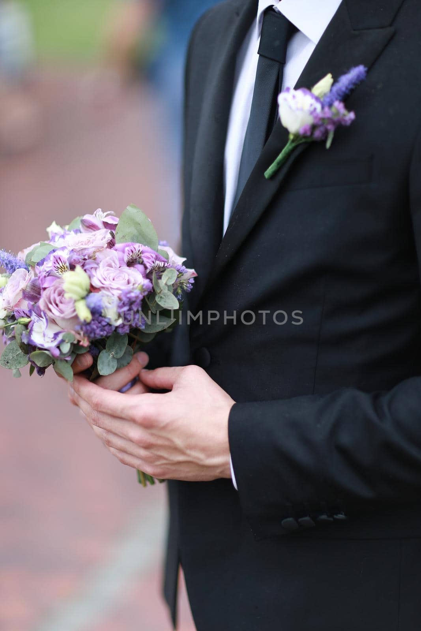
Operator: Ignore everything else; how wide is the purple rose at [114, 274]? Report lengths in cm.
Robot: About 4.9 cm
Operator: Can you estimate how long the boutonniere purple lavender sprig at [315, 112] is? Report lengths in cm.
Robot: About 12.6 cm
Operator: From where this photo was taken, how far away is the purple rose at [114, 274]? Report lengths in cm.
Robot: About 78.4 cm
